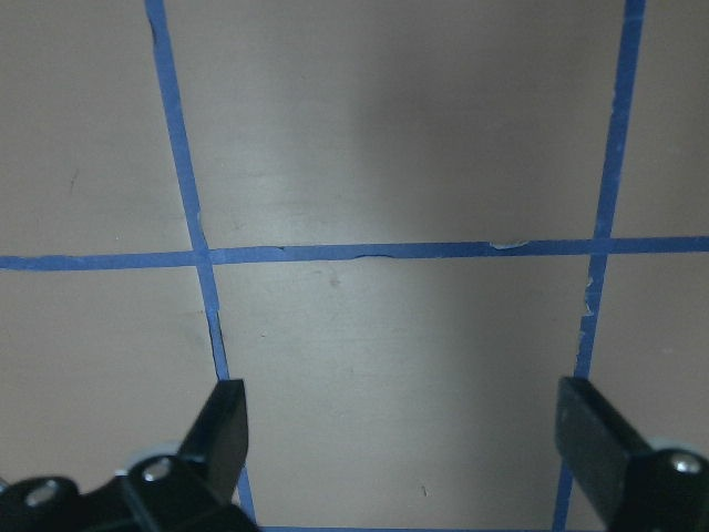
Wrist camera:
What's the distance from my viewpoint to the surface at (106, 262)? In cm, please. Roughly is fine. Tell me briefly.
Looking through the camera, the surface at (106, 262) is about 33 cm away.
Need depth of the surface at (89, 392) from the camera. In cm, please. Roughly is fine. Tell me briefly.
Seen from the camera, the surface at (89, 392) lies at a depth of 37 cm.
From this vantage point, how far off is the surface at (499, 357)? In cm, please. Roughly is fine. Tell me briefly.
The estimated depth of the surface at (499, 357) from the camera is 34 cm.
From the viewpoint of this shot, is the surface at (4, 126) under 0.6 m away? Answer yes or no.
Yes
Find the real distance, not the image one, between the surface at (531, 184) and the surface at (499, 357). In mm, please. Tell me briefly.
distance from the surface at (531, 184) to the surface at (499, 357) is roughly 114 mm
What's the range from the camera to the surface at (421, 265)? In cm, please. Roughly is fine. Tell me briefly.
The camera is separated from the surface at (421, 265) by 31 cm.
